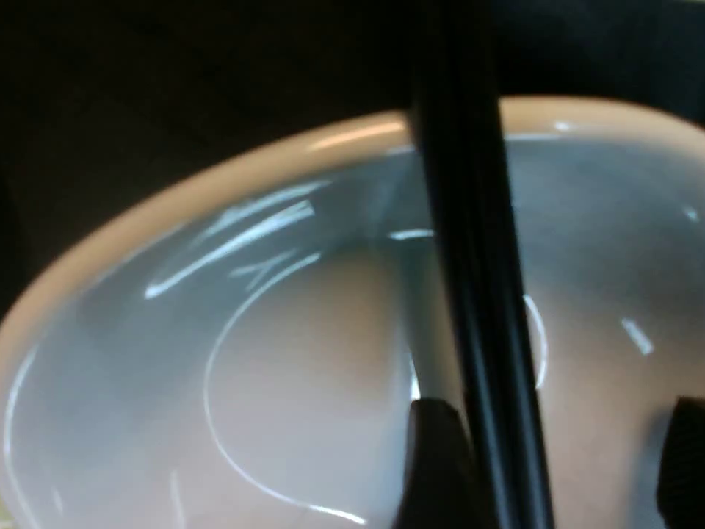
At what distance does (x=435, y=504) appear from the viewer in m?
0.08

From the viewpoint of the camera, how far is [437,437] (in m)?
0.10

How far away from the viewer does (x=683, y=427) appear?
10.4 cm

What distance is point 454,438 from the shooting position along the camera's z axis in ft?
0.32

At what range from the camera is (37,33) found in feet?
0.32

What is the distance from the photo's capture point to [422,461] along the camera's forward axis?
0.304ft
